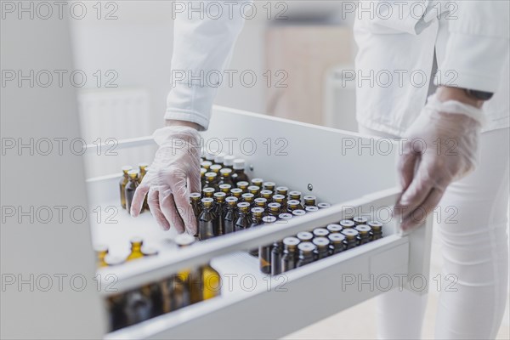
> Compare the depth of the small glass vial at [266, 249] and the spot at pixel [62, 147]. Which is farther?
The small glass vial at [266, 249]
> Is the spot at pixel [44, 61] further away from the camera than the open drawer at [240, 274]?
No
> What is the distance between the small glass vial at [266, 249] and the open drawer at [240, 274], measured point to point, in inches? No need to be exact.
About 2 in
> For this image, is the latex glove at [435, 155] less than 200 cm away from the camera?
Yes
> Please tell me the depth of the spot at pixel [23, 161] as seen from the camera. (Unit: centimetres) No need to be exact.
About 82 cm
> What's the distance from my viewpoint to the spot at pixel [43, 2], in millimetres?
About 790 mm
